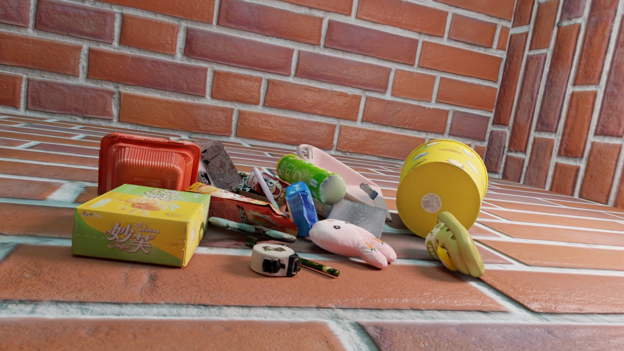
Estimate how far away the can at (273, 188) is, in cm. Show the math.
Edges: (247, 178), (286, 204)
Real span ≈ 11.8 cm
Span in pixels = √((286 − 247)² + (204 − 178)²) = 47 px
Focal length ≈ 450 px
Distance = focal length × real span / span in pixels = 450 × 11.8 / 47 = 113.0 cm
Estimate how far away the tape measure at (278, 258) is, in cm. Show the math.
Edges: (250, 258), (299, 262)
Real span ≈ 7.4 cm
Span in pixels = √((299 − 250)² + (262 − 258)²) = 49 px
Distance = focal length × real span / span in pixels = 450 × 7.4 / 49 = 68.0 cm
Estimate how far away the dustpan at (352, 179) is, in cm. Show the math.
Edges: (296, 151), (386, 207)
Real span ≈ 28.8 cm
Span in pixels = √((386 − 296)² + (207 − 151)²) = 106 px
Distance = focal length × real span / span in pixels = 450 × 28.8 / 106 = 122.3 cm
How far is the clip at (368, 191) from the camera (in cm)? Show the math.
Edges: (360, 183), (376, 197)
Real span ≈ 5.5 cm
Span in pixels = √((376 − 360)² + (197 − 183)²) = 21 px
Distance = focal length × real span / span in pixels = 450 × 5.5 / 21 = 117.9 cm
